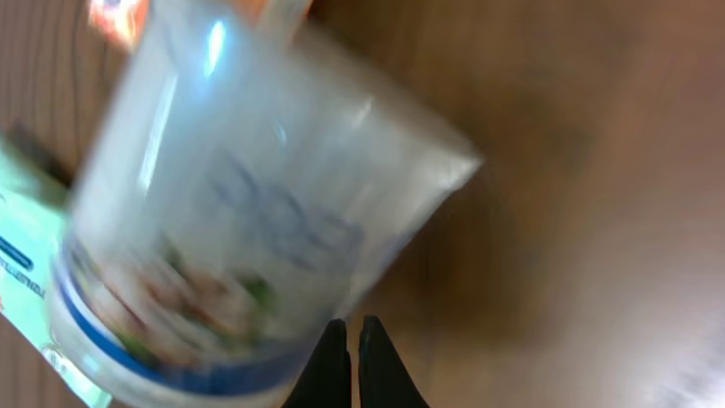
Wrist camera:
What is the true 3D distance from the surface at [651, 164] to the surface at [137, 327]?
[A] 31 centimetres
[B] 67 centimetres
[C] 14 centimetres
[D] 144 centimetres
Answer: [C]
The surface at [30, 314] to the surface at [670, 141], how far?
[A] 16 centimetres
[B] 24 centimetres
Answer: [B]
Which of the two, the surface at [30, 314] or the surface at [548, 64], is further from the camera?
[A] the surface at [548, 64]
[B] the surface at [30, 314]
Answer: [B]
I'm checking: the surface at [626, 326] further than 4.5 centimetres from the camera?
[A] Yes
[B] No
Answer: [A]
